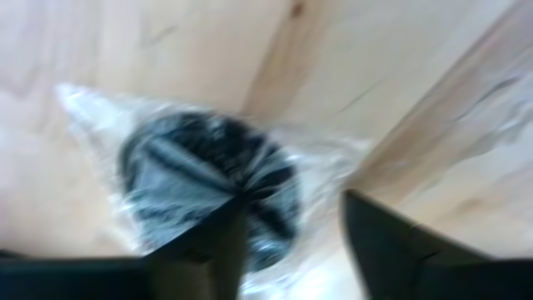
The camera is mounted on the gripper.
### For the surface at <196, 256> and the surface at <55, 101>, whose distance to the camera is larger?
the surface at <55, 101>

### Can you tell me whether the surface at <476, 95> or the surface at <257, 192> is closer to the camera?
the surface at <476, 95>

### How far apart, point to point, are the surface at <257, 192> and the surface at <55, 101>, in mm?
86 mm

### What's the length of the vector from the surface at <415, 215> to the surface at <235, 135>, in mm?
89 mm

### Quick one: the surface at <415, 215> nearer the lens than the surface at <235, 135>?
no

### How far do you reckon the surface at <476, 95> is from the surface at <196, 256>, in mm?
89 mm

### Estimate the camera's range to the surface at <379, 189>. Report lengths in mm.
112 mm

